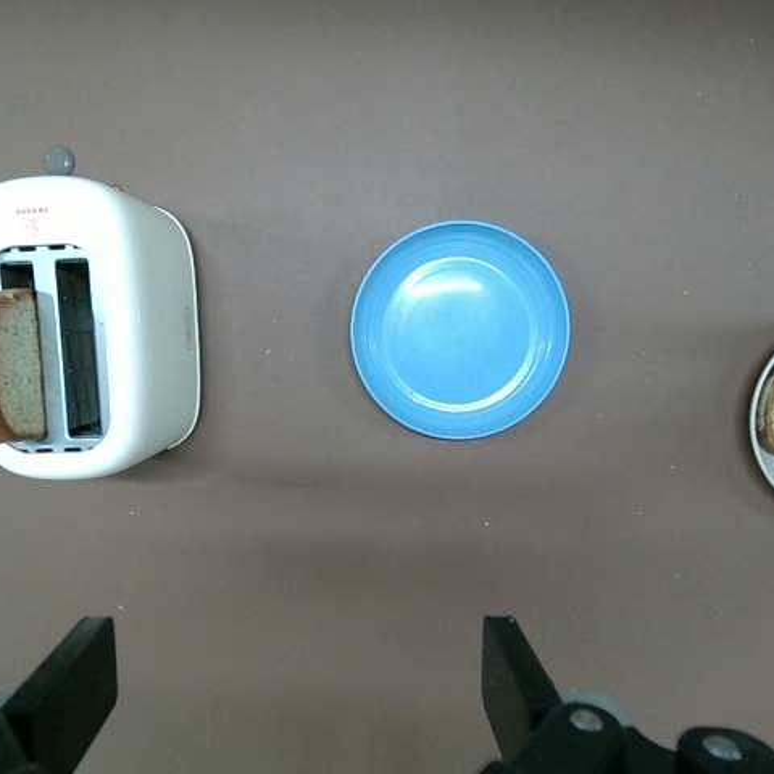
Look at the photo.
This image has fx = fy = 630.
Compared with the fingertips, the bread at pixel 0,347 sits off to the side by 21.1 centimeters to the left.
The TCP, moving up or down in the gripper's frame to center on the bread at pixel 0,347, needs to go 7.1 centimeters up.
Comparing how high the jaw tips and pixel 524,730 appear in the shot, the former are higher.
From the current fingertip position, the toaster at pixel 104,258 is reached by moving 15.8 centimeters to the left, 13.3 centimeters up and 29.0 centimeters forward.
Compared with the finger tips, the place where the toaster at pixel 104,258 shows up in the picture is higher.
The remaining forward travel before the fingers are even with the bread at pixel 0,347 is 24.7 centimeters.
